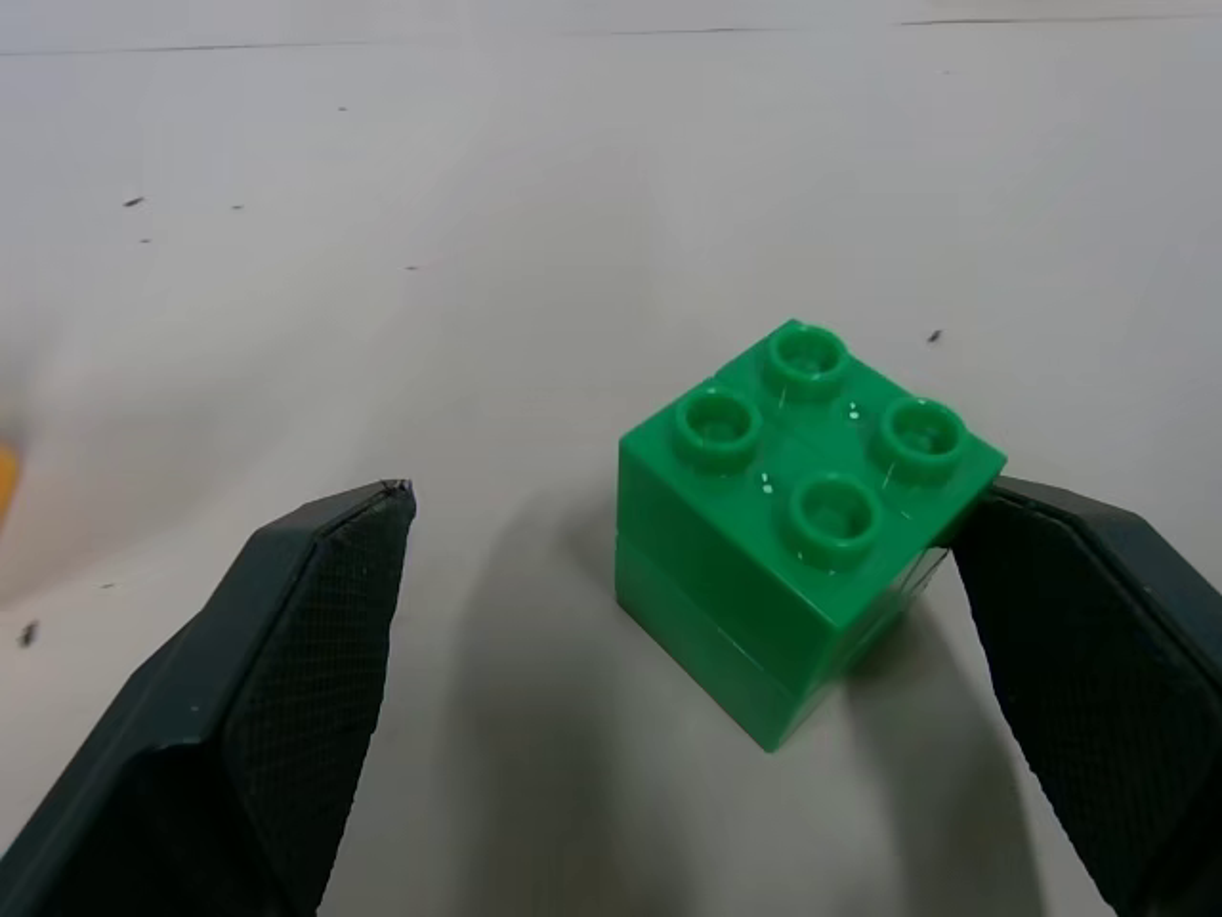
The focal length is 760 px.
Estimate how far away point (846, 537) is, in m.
0.081
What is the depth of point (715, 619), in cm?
9.2
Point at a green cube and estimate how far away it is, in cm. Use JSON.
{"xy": [795, 495], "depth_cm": 7.9}
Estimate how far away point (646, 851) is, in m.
0.092
